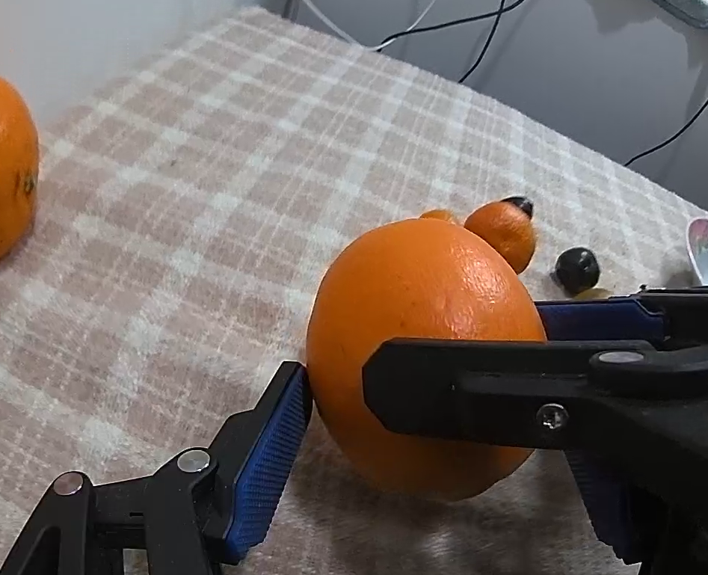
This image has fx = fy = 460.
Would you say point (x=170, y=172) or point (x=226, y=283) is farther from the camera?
point (x=170, y=172)
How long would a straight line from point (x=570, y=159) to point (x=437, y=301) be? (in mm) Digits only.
306
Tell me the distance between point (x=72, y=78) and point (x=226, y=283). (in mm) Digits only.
163
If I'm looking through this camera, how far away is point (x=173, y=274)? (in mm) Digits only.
170
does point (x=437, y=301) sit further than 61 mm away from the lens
yes
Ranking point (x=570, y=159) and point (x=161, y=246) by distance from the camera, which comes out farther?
point (x=570, y=159)
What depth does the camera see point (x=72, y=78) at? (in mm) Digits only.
206
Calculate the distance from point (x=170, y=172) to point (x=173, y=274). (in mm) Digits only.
62
